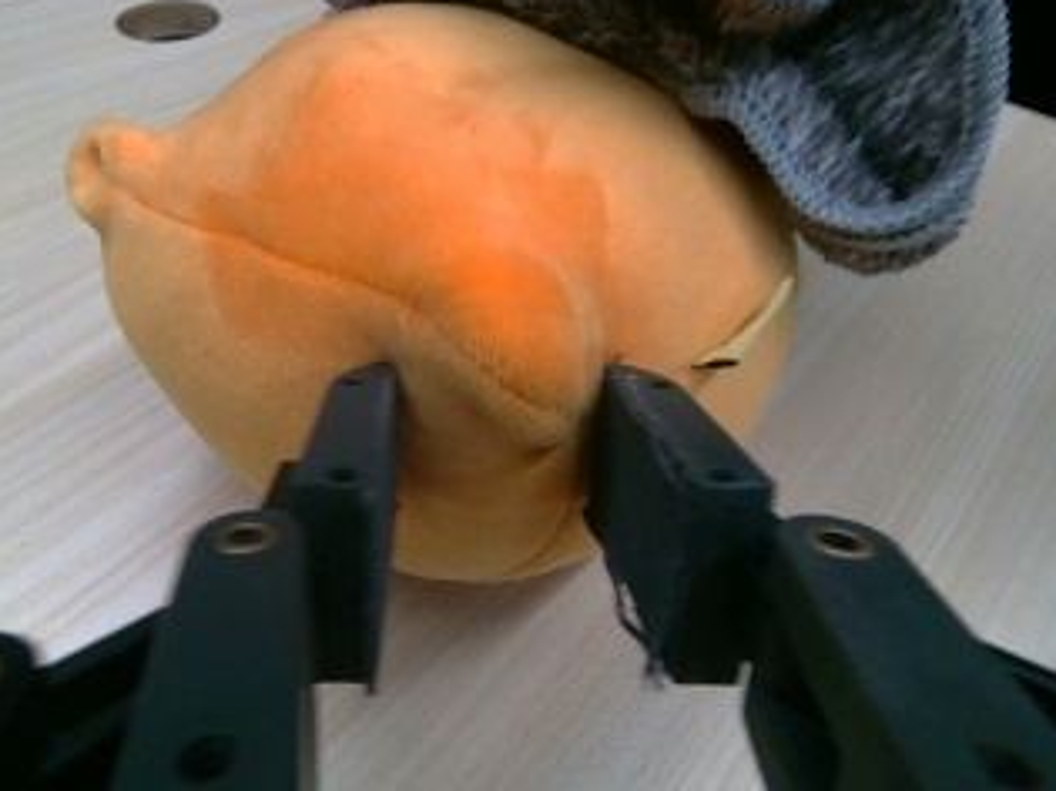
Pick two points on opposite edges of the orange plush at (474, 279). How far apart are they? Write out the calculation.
Real span: about 12.2 cm
Edges: (184, 414), (744, 154)
Span in the image = sqrt((744 - 184)^2 + (414 - 154)^2) = 617 px
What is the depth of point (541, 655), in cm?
16.0
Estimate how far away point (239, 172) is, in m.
0.114
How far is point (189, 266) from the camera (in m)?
0.115
